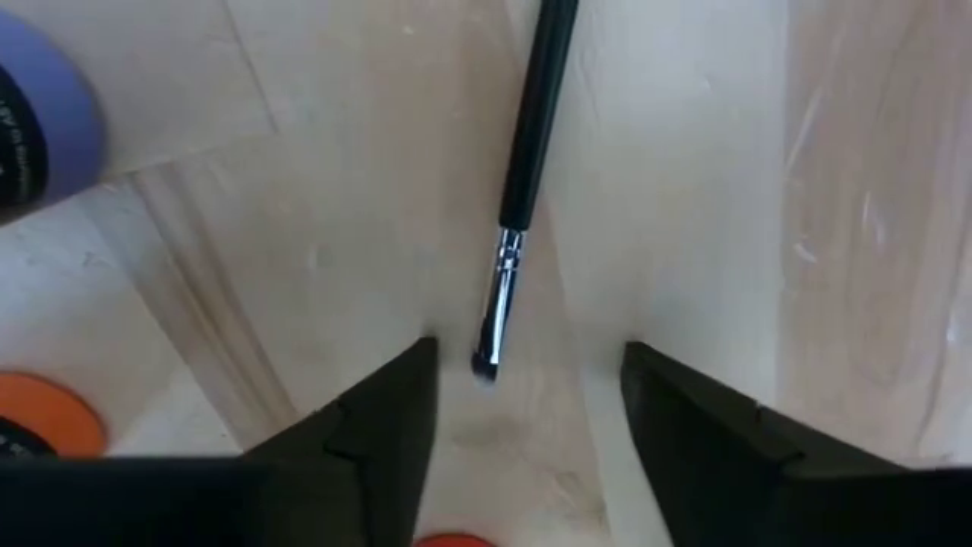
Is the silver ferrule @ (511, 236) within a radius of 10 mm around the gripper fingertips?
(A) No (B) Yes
A
